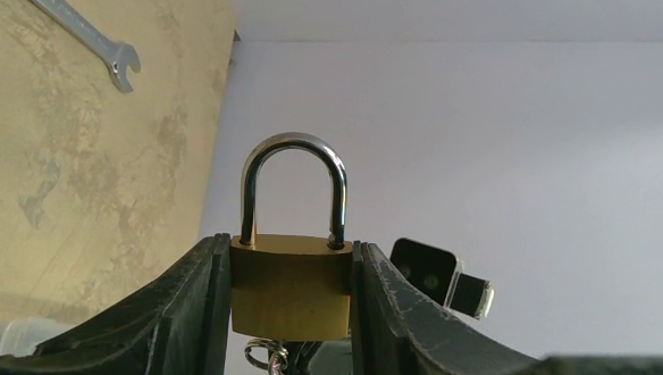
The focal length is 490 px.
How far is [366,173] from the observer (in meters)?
0.79

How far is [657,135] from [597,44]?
0.19 metres

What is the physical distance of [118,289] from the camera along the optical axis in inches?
20.24

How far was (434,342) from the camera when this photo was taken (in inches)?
2.99

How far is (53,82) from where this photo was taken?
15.48 inches

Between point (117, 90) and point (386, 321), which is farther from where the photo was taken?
point (117, 90)

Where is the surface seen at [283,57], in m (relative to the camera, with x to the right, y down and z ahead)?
(-0.090, -0.240, 0.891)

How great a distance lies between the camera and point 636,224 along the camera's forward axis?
73.1 centimetres

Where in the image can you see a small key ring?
(266,356)

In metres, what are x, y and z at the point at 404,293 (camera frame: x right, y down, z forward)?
(0.015, 0.022, 0.101)

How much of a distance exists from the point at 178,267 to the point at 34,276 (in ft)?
1.13

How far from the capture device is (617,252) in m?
0.72

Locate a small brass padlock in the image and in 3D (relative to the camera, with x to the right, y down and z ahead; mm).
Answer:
(290, 286), at (-12, 28, 139)

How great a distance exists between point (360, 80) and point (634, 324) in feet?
1.82

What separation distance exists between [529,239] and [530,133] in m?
0.18

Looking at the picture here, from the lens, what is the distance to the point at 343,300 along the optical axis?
0.14m

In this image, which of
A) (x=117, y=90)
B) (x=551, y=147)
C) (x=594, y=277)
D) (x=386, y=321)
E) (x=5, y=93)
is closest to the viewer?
(x=386, y=321)

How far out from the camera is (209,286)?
11.1 cm
